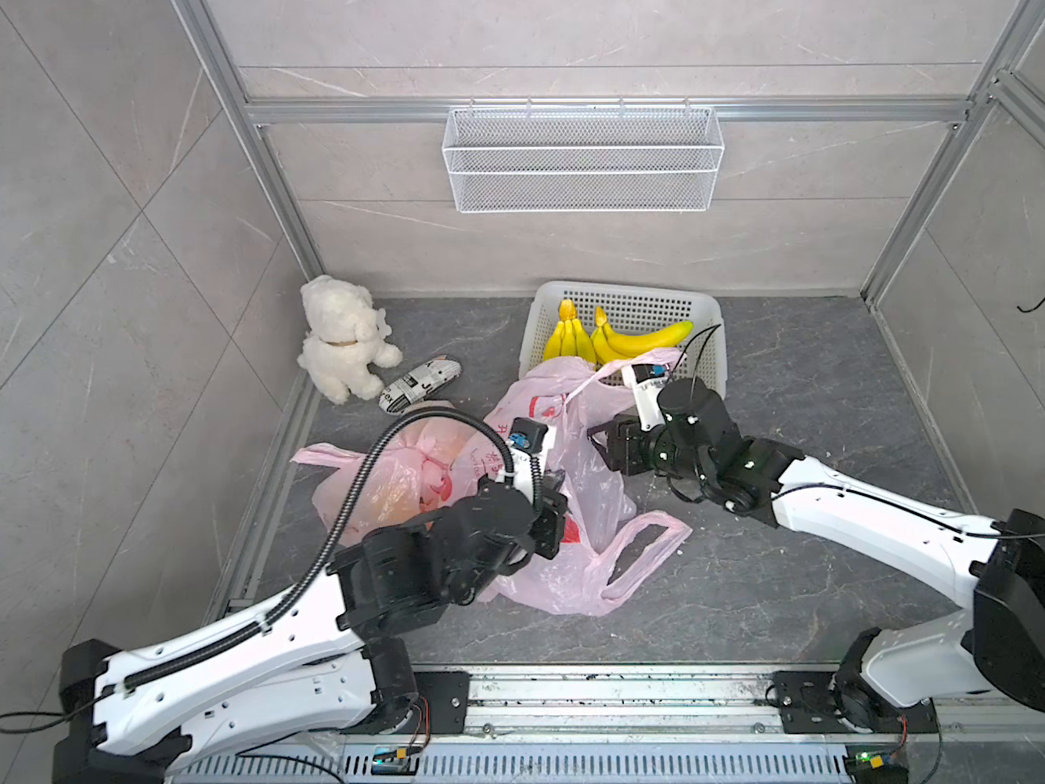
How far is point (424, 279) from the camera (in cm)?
125.7
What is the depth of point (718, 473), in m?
0.622
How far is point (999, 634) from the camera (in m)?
0.426
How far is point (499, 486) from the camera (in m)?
0.509
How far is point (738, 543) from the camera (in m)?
0.893
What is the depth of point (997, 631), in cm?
42.5
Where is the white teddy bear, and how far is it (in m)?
(345, 351), 0.994 m
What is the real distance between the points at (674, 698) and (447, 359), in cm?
66.6
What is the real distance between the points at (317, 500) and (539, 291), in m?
0.525
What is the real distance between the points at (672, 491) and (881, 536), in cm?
26.6
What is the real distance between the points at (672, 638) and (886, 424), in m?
0.554
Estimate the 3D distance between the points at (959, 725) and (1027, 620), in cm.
46.6
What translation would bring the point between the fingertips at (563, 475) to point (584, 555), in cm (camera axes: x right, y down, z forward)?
2.6, 11.0, 3.1
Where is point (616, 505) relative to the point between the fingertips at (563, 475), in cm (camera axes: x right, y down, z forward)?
7.2, 6.2, 8.9
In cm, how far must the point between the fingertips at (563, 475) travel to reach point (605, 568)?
13.4
